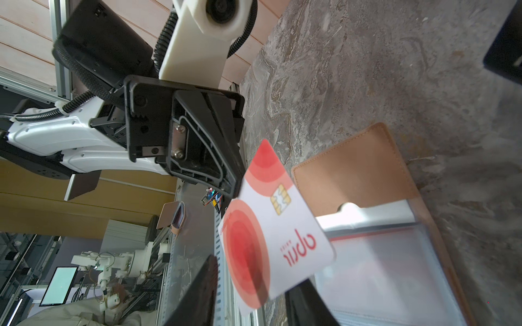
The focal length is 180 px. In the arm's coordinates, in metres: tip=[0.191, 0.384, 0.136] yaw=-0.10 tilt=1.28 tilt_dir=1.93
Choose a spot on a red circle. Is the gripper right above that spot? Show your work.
Red circle: at (247, 253)
Going straight down, the gripper lands at: (253, 264)
Error right in the picture ≈ -0.004 m
Error up in the picture ≈ 0.006 m
Picture right, in the arm's axes = (cos(yaw), sin(yaw)) = (cos(-0.10), sin(-0.10)) = (0.995, -0.100)
Picture up, in the arm's axes = (-sin(yaw), cos(yaw)) = (0.100, 0.995)
Move = error right × picture right + error up × picture up = -0.004 × (0.995, -0.100) + 0.006 × (0.100, 0.995) = (-0.003, 0.006) m
Target = tip + move = (0.191, 0.384) + (-0.003, 0.006) = (0.188, 0.390) m
Length of the move = √((-0.003)² + 0.006²) = 0.007 m
Lined up (within 0.02 m)? 0.007 < 0.02, so yes
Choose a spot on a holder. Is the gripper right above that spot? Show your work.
Holder: at (353, 169)
Going straight down, the gripper lands at: (253, 264)
Error right in the picture ≈ 0.024 m
Error up in the picture ≈ 0.076 m
Picture right, in the arm's axes = (cos(yaw), sin(yaw)) = (cos(-0.10), sin(-0.10)) = (0.995, -0.100)
Picture up, in the arm's axes = (-sin(yaw), cos(yaw)) = (0.100, 0.995)
Move = error right × picture right + error up × picture up = 0.024 × (0.995, -0.100) + 0.076 × (0.100, 0.995) = (0.031, 0.073) m
Target = tip + move = (0.191, 0.384) + (0.031, 0.073) = (0.222, 0.457) m
Length of the move = √(0.031² + 0.073²) = 0.079 m
Lined up (within 0.02 m)? 0.079 ≥ 0.02, so no
